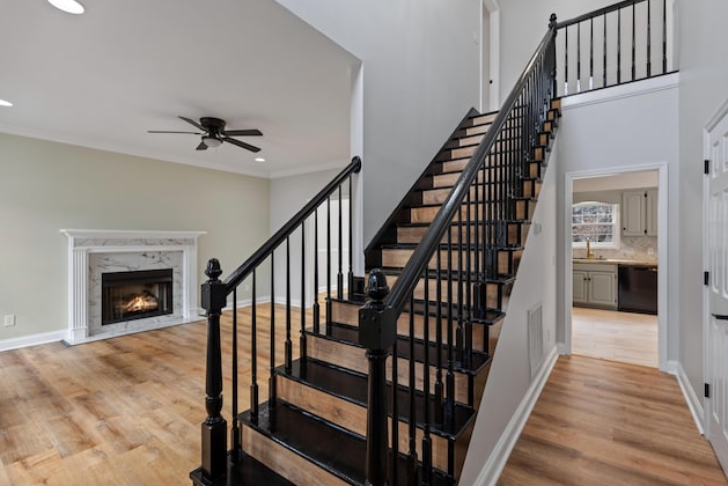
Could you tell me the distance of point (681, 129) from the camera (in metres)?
3.07

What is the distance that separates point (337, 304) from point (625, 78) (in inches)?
211

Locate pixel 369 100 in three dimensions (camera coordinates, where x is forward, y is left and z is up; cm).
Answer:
(276, -5, 113)

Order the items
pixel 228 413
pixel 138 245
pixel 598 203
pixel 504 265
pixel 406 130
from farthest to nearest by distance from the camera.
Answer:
pixel 598 203, pixel 138 245, pixel 406 130, pixel 228 413, pixel 504 265

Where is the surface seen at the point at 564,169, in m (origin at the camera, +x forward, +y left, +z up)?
(3.73, -2.14, 0.78)

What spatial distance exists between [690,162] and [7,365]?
263 inches

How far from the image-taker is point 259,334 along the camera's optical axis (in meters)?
4.72

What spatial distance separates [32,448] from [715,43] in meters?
4.91

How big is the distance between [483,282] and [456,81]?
3085 millimetres

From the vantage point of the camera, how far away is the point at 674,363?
3216mm

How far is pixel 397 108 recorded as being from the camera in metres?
3.07

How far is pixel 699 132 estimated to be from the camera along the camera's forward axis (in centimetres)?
249

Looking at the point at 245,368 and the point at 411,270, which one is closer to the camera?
the point at 411,270

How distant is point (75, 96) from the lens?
3.29 metres

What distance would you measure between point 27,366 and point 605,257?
873 cm

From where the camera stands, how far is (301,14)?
2159 mm

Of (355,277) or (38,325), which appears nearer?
(355,277)

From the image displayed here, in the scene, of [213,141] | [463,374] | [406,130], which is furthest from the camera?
[213,141]

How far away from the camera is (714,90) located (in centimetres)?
213

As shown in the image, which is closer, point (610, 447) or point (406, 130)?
point (610, 447)

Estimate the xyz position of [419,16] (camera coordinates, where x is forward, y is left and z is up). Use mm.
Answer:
(3399, -539, 2195)

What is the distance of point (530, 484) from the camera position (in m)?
1.81

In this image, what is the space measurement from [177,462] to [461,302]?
192 cm
